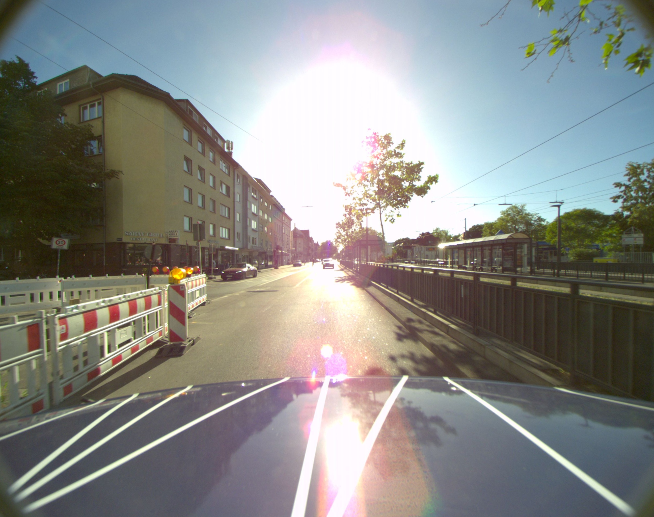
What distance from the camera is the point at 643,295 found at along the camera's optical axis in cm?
855

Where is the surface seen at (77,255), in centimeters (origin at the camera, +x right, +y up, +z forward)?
(-2043, 46, 1873)

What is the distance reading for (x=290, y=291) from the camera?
39.9ft

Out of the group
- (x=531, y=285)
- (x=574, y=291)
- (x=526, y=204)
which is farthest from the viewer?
(x=526, y=204)

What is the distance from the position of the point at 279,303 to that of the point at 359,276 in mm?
9251

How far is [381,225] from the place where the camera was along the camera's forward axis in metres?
11.6

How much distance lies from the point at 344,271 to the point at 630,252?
4058 centimetres

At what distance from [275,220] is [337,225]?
29136 mm

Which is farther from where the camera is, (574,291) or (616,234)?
(616,234)

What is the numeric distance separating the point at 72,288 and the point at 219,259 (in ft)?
64.2

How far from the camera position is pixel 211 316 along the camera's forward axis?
23.3 ft

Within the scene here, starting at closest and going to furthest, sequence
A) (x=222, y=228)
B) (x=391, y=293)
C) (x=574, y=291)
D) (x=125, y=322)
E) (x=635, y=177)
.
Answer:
(x=125, y=322), (x=391, y=293), (x=574, y=291), (x=222, y=228), (x=635, y=177)

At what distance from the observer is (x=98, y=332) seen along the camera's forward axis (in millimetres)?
3068

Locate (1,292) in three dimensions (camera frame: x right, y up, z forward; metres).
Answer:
(-9.67, -0.93, 6.81)

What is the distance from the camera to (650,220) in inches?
1177

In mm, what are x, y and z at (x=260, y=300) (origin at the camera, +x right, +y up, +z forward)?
(-2819, -1658, 9579)

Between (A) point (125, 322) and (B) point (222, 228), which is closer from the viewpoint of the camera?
(A) point (125, 322)

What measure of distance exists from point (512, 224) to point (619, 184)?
1658 inches

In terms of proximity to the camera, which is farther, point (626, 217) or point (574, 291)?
point (626, 217)

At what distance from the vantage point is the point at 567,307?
25.2 feet

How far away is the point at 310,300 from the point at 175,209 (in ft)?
55.1

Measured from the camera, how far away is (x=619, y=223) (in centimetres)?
3339

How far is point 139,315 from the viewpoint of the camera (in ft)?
13.0
